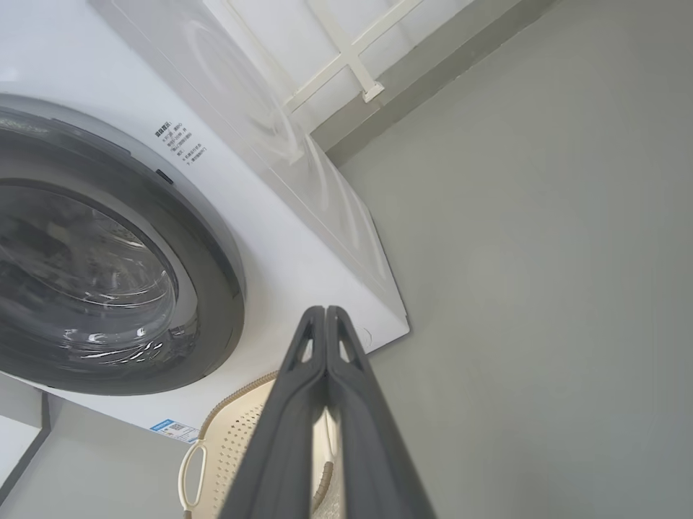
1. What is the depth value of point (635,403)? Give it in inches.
15.0 inches
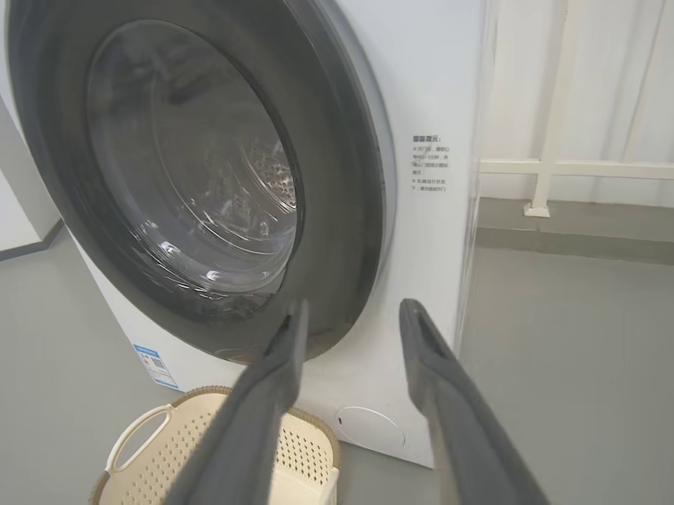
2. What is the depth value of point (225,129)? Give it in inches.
13.9 inches
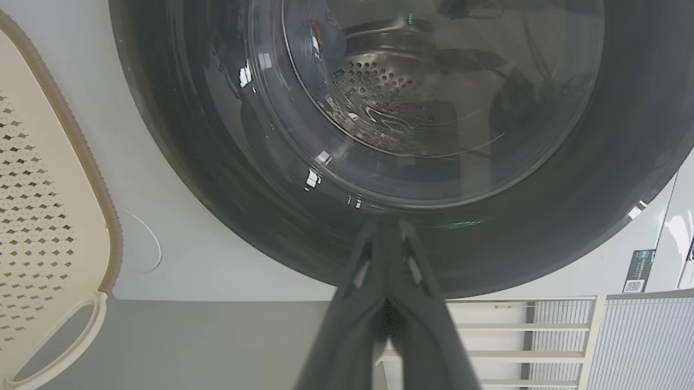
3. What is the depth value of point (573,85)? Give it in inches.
12.0 inches
